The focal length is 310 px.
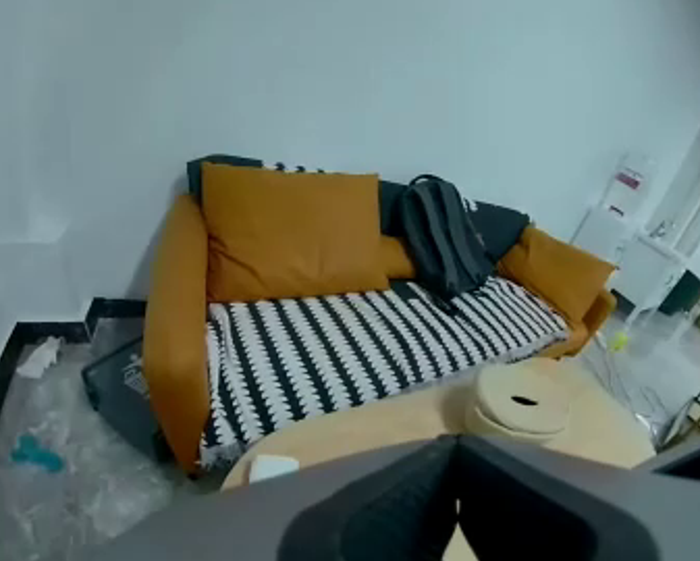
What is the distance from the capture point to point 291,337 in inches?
30.83

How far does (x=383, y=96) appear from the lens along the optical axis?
3.223 feet

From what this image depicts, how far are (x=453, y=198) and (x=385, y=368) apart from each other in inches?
29.15

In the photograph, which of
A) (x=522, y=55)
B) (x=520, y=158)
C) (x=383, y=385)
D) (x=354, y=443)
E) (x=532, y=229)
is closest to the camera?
(x=354, y=443)

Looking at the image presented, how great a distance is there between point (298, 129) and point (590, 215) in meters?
1.899

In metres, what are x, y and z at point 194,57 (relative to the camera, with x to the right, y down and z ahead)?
(-0.465, -0.598, 0.772)

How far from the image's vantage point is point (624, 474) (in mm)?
54

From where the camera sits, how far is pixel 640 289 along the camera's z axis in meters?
2.070

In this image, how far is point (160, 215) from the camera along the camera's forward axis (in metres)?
1.007

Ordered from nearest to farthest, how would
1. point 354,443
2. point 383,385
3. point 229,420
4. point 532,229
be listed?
point 354,443
point 229,420
point 383,385
point 532,229

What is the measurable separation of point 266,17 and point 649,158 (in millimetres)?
2205

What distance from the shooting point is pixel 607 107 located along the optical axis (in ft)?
3.999

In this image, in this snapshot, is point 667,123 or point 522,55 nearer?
point 522,55

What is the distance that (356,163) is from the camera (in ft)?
3.620

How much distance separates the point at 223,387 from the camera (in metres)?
0.633

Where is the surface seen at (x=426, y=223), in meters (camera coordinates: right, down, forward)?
(0.267, -0.207, 1.088)

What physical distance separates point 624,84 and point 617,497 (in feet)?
7.088

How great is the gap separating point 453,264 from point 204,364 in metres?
0.836

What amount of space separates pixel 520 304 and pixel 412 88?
952 mm

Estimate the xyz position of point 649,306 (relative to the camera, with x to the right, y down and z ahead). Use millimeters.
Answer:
(2942, 273, 2201)

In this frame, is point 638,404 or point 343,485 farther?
point 638,404

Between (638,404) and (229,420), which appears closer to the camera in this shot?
(229,420)

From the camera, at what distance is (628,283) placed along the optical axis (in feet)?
7.111
